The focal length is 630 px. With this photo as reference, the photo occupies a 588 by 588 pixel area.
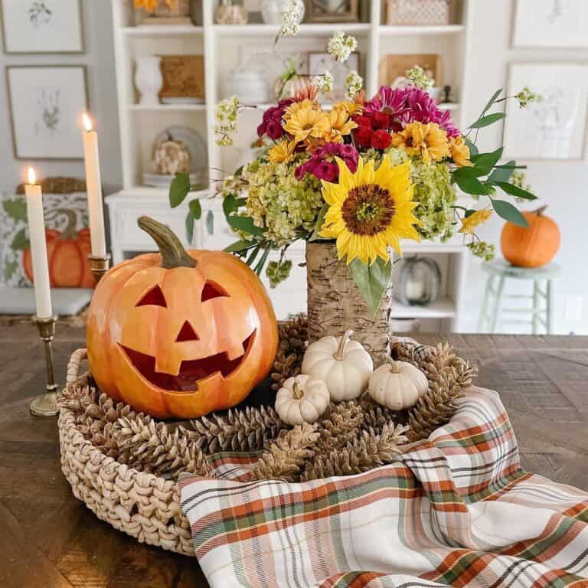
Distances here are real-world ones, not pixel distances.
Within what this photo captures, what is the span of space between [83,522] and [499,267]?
2.35 metres

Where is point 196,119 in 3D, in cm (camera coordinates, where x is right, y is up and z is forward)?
(-48, 85, 308)

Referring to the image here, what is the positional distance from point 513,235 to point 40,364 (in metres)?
2.13

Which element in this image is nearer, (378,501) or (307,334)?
(378,501)

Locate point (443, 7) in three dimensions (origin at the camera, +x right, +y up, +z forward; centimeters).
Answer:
(64, 123, 272)

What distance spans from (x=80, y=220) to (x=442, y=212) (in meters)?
2.59

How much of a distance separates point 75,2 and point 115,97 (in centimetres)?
46

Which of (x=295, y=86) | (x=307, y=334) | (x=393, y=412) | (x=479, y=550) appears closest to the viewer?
(x=479, y=550)

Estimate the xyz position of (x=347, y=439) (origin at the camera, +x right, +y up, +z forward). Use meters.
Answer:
(0.06, -0.16, 0.71)

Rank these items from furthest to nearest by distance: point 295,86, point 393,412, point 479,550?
point 295,86
point 393,412
point 479,550

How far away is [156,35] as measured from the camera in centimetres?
290

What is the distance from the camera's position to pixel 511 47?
292 cm

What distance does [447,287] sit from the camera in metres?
3.17

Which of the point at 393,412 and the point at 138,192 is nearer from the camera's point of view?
the point at 393,412

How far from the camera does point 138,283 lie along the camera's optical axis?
80 cm

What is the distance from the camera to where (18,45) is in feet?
10.1

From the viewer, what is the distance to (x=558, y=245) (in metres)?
2.74

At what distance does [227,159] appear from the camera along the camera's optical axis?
122 inches

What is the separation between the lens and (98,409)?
0.76 metres

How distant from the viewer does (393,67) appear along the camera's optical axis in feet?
9.67

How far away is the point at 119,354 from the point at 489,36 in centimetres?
272

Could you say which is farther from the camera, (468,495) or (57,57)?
(57,57)

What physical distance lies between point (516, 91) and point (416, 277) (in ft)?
3.23
